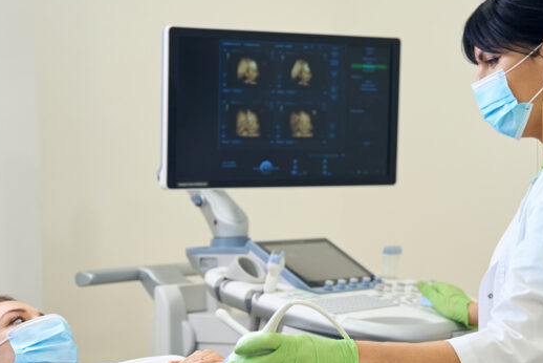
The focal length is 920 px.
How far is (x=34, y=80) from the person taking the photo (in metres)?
2.27

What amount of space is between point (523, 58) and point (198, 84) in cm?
87

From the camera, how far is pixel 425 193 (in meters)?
3.26

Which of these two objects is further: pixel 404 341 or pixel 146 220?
pixel 146 220

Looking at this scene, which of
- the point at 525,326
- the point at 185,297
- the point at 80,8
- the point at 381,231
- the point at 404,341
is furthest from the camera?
the point at 381,231

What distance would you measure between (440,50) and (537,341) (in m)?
1.96

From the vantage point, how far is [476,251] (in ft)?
10.2

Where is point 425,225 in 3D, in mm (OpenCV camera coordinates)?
(548, 155, 3262)

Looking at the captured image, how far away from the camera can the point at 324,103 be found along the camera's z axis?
2.33 meters

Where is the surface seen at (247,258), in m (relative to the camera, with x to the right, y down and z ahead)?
(-0.06, 0.19, 2.29)

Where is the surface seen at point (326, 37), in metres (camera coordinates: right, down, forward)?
(0.14, -0.36, 2.29)

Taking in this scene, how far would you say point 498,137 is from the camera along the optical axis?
300cm

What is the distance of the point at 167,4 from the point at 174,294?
112 cm

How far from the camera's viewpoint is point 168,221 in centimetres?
299

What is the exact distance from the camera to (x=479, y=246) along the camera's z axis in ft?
10.1

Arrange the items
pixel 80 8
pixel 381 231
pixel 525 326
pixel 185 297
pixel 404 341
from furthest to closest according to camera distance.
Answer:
pixel 381 231 → pixel 80 8 → pixel 185 297 → pixel 404 341 → pixel 525 326

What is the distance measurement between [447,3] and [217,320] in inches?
60.8

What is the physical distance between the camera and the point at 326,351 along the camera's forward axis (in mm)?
1321

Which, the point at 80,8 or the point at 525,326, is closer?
the point at 525,326

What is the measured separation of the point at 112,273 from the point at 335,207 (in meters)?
1.42

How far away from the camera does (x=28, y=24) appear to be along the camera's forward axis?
2.26 m

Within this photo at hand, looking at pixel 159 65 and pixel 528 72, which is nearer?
pixel 528 72

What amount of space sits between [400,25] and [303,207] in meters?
0.75
